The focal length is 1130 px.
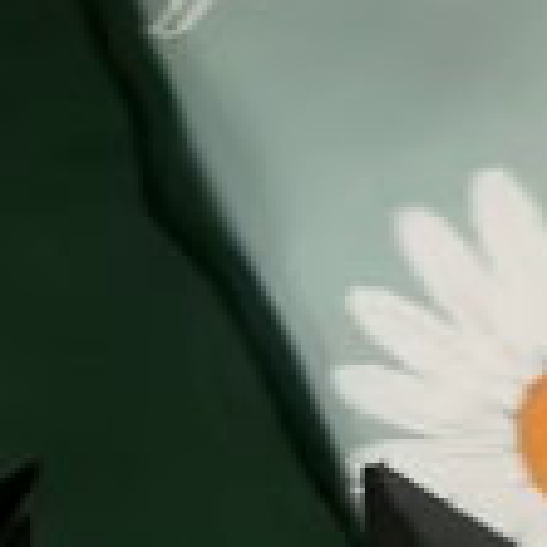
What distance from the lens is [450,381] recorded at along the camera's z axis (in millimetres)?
256

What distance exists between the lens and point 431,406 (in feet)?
0.854

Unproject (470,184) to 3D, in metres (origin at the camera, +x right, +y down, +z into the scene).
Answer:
(0.041, -0.018, 0.239)

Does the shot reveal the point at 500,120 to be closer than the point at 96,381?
Yes

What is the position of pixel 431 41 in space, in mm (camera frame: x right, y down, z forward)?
(32, -47, 232)

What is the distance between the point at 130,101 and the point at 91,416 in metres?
0.091

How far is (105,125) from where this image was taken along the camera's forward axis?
0.892 feet

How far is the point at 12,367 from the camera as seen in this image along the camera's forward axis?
313 mm

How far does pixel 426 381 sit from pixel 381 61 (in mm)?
73

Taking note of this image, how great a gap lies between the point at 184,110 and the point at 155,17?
2.2cm

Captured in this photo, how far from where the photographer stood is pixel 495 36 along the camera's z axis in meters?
0.227

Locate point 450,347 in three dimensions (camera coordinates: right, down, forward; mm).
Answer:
(39, 16, 254)

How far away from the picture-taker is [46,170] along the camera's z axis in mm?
284

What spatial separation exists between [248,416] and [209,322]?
0.026 m

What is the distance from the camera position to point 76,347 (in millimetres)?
300

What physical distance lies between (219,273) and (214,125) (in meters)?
0.036

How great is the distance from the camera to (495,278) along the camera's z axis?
0.244m

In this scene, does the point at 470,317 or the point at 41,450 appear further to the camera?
the point at 41,450

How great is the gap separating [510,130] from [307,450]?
9.5 centimetres

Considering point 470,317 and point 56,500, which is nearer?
point 470,317

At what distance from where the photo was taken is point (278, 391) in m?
0.277
